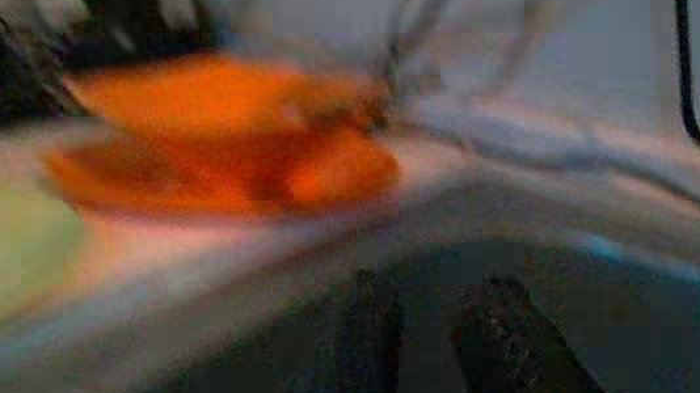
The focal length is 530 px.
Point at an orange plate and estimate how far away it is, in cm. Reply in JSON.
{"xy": [324, 170], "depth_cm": 34.5}
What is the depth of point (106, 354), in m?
0.206
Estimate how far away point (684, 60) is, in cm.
27.5
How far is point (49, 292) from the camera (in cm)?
23.9
